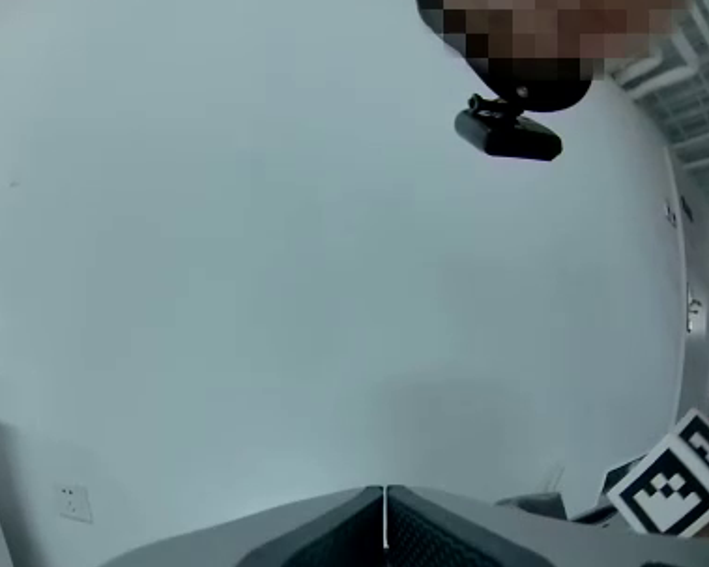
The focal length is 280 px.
viewer distance to the surface at 229,481: 39.6 cm
the surface at 236,130/the surface at 623,300 farther from lens: the surface at 623,300
estimated depth of the surface at 375,246: 53.3 cm
the surface at 229,481 / the surface at 236,130 distance: 62.8 cm
the surface at 586,354 depth: 66.5 cm
nearest to cam (the surface at 167,423|the surface at 472,455): the surface at 167,423
